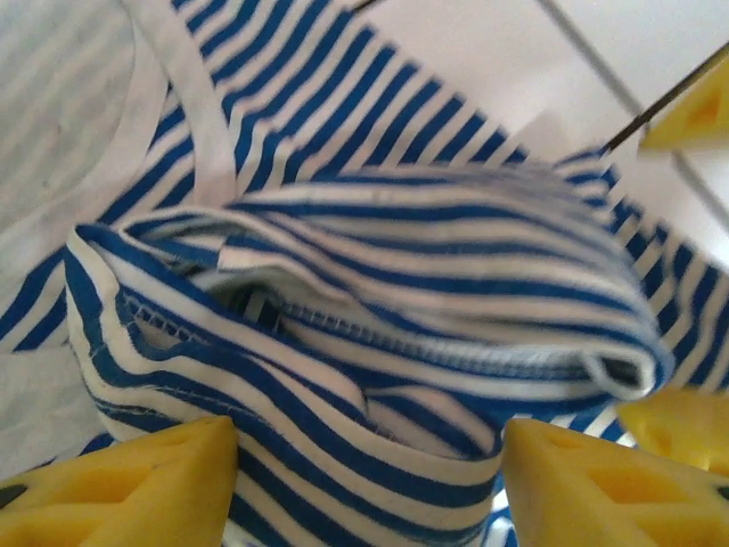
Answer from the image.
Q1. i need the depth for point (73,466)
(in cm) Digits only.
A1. 6.9

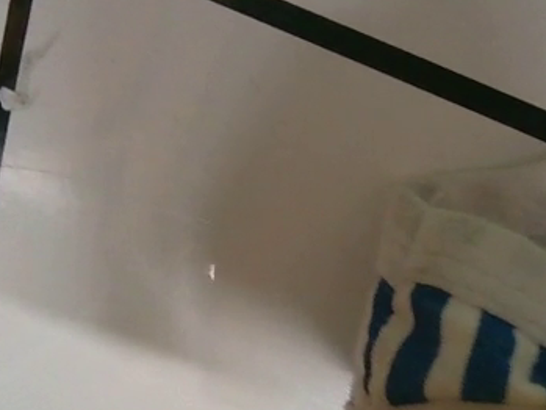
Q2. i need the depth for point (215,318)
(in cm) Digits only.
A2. 10.7

